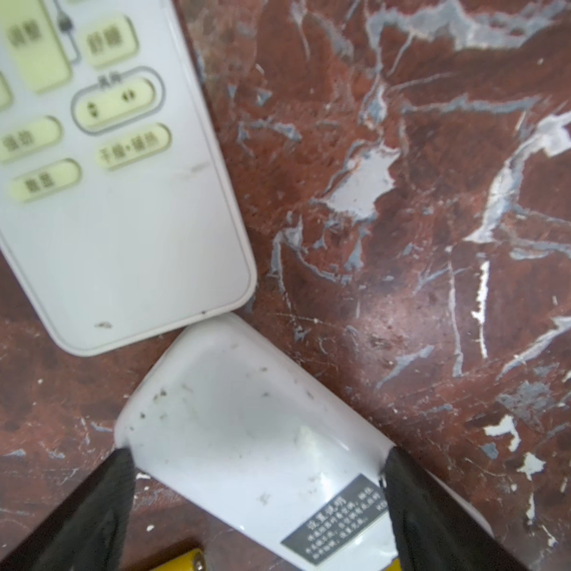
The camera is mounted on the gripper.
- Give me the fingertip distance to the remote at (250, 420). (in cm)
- 1.8 cm
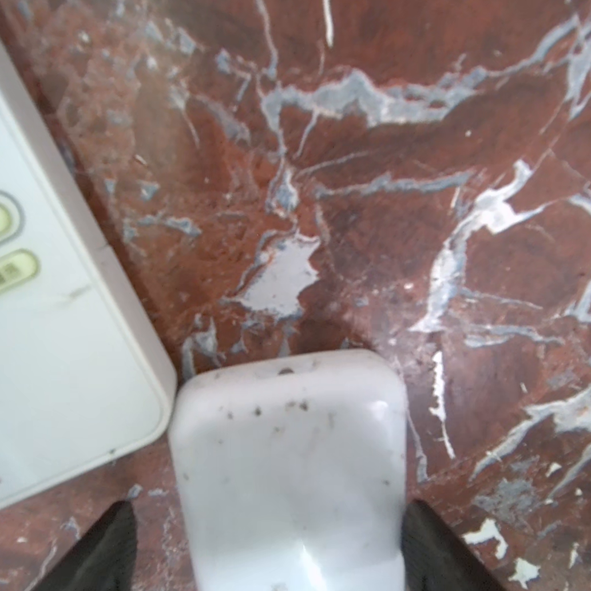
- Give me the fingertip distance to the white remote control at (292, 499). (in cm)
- 1.5 cm
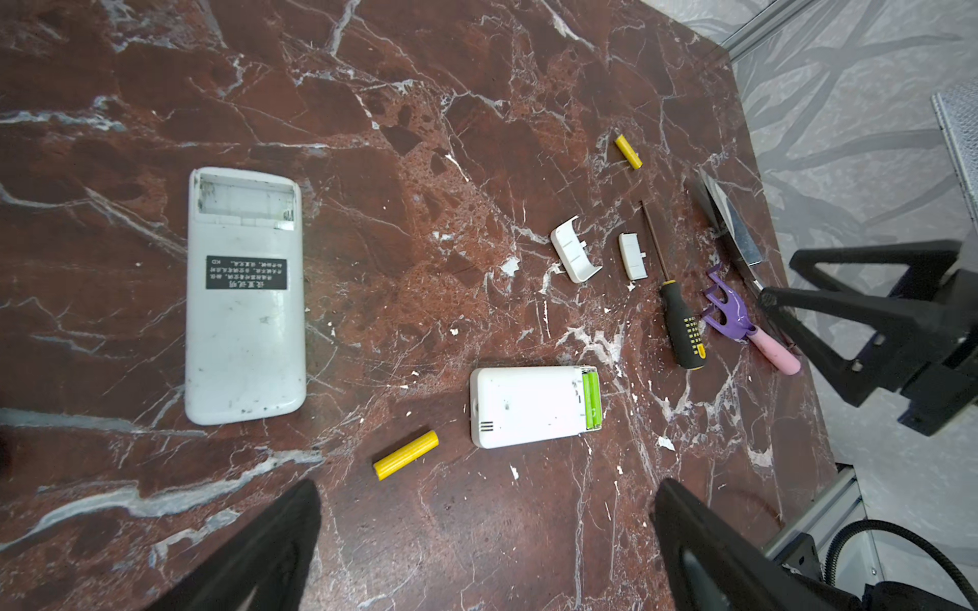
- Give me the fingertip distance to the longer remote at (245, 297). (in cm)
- 17.3 cm
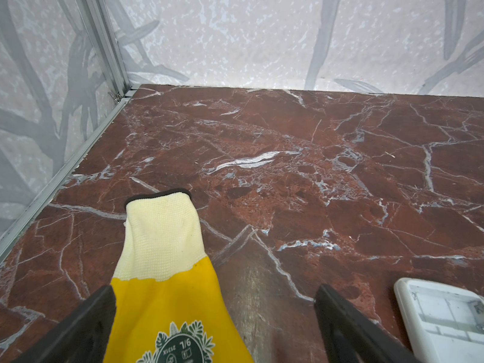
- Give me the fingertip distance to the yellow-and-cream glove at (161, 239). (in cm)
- 8.3 cm
